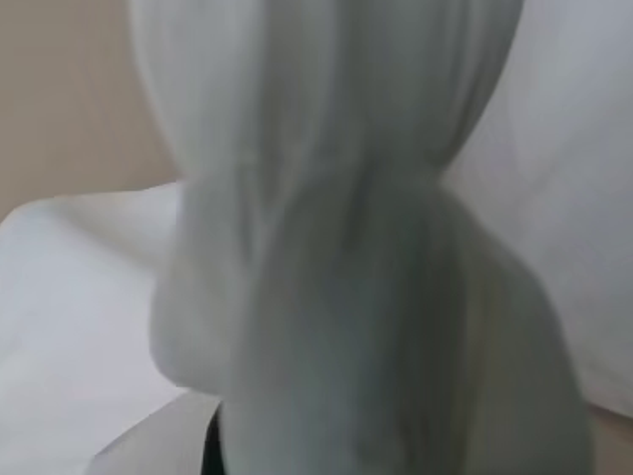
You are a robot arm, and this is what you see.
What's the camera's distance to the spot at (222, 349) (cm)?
~7.3 centimeters
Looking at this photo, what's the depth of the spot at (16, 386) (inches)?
~8.6 inches
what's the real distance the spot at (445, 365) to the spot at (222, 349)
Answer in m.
~0.025 meters
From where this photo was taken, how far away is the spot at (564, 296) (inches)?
~6.0 inches
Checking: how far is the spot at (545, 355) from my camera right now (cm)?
~7.3 centimeters
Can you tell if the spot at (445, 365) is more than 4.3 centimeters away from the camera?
yes
